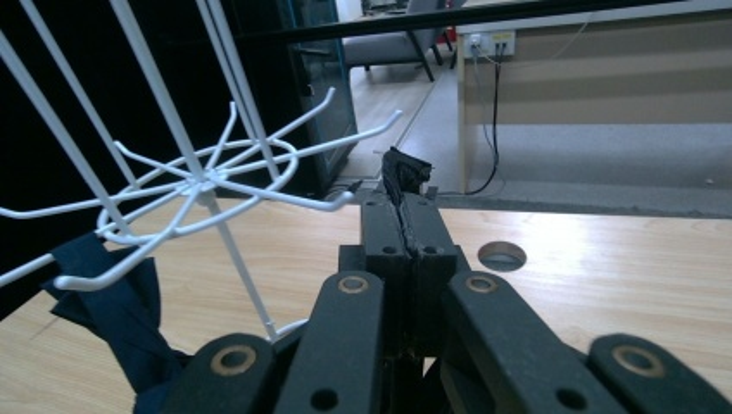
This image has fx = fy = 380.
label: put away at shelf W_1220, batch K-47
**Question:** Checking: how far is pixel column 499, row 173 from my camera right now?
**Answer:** 1.74 metres or so.

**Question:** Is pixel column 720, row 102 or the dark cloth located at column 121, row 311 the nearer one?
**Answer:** The dark cloth located at column 121, row 311 is closer.

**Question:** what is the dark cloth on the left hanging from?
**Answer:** an arm of the white rack

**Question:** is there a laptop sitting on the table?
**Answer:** no, there's no laptop on the table.

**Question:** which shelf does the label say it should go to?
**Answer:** shelf W_1220

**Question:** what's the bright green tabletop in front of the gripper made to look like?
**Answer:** it's not green, it's light wood-look

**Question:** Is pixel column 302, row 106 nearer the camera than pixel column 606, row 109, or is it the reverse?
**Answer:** Going with pixel column 606, row 109.

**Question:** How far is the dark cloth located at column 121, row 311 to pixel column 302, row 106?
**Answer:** Estimated: 1.41 metres.

